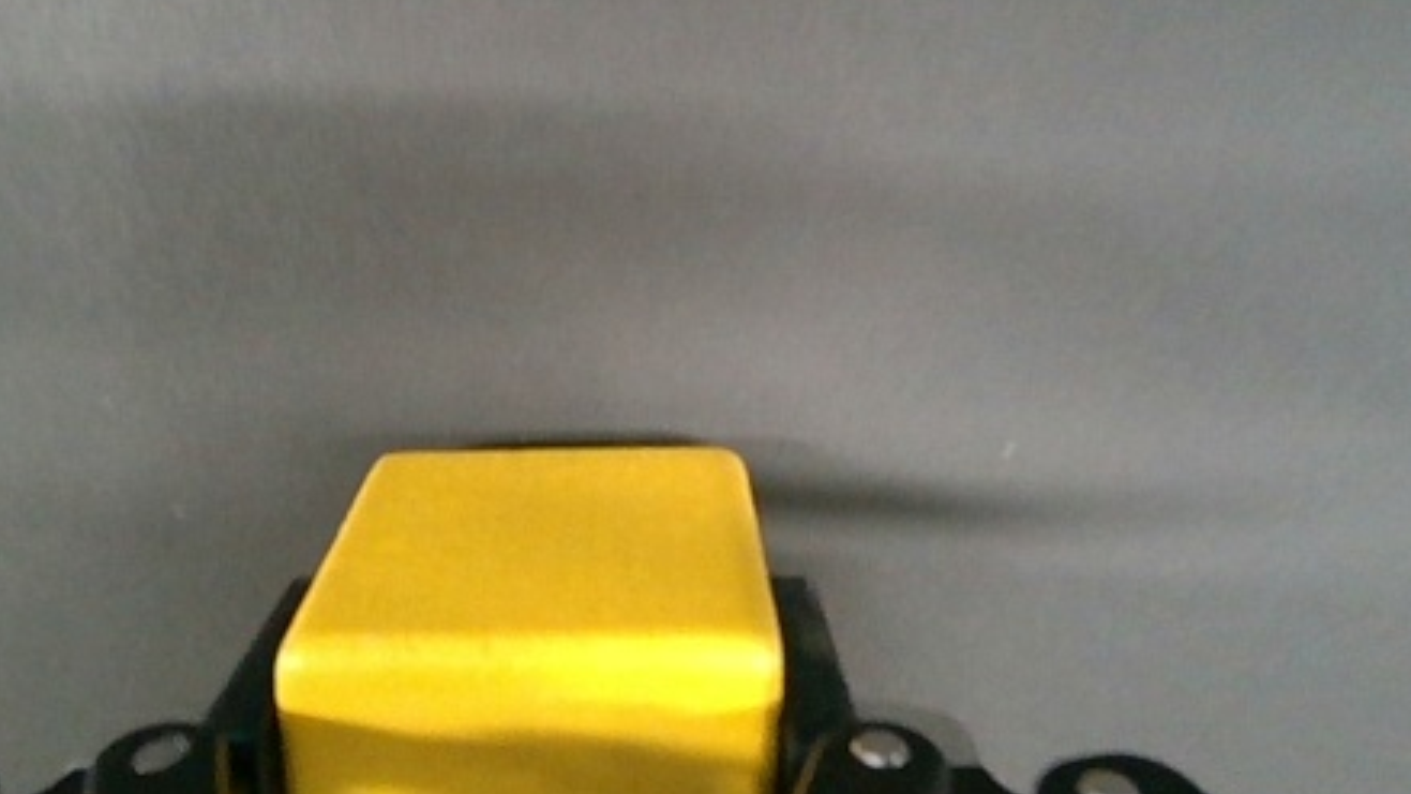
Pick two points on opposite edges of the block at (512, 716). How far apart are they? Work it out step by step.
Physical size: about 4.8 cm
Endpoints: (278, 716), (779, 716)
Size in pixels = 779 - 278 = 501 px
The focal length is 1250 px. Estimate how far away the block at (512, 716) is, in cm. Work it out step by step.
Depth = focal length * physical size / size in pixels = 1250 * 4.8 / 501 = 12.0 cm
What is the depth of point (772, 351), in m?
0.177
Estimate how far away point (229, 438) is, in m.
0.182
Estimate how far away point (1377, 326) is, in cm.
17.5
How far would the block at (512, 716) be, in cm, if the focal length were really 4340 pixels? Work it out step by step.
Depth = focal length * physical size / size in pixels = 4340 * 4.8 / 501 = 41.6 cm
